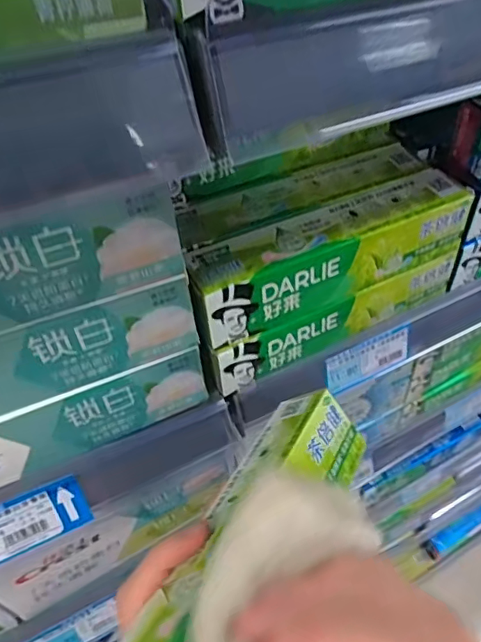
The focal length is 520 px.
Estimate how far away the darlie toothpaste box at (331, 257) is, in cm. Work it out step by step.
Endpoints: (199, 298), (473, 201)
Real span: about 19.3 cm
Span in the image = sqrt((473 - 199)^2 + (298 - 201)^2) = 291 px
Distance = focal length * real span / span in the image = 520 * 19.3 / 291 = 34.5 cm
